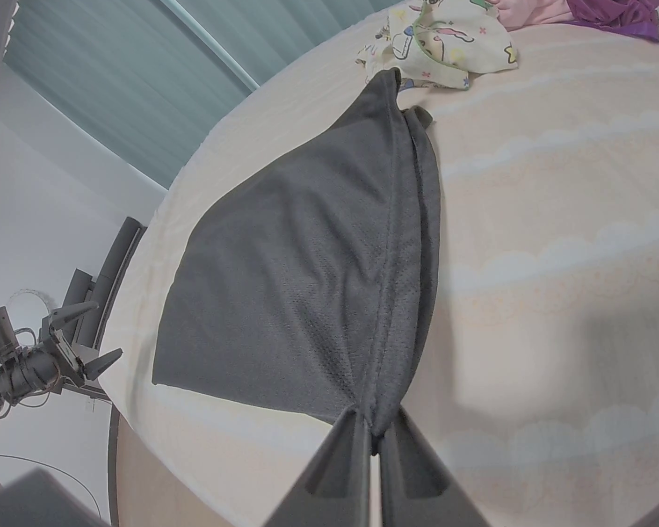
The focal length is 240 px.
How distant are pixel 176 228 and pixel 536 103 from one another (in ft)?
2.172

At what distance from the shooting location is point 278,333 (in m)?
0.139

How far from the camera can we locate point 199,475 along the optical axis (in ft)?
0.500

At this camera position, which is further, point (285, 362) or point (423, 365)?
point (285, 362)

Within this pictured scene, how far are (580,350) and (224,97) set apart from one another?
2.029 meters

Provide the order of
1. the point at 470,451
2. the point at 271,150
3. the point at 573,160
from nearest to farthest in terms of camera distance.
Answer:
the point at 470,451 < the point at 573,160 < the point at 271,150

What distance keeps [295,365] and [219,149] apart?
0.794m

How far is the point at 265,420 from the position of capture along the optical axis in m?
0.136

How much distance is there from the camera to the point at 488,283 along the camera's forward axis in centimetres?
9.6

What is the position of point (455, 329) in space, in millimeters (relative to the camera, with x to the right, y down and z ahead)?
(56, 30, 96)

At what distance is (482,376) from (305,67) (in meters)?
0.900

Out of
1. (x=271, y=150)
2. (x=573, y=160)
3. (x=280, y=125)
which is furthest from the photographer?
(x=280, y=125)

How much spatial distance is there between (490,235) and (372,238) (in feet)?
0.204

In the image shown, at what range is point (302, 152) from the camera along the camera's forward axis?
20.7 centimetres

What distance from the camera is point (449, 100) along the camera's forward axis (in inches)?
6.86

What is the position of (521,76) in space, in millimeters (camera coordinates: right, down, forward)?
(157, -167, 138)

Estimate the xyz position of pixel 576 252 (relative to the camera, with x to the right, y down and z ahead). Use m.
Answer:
(0.108, -0.007, 0.074)

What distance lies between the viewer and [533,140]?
0.110 meters

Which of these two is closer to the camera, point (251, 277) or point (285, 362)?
point (285, 362)

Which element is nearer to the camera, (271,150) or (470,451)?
(470,451)

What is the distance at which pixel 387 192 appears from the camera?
0.138m

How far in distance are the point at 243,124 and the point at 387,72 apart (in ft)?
2.141

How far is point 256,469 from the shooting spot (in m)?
0.124
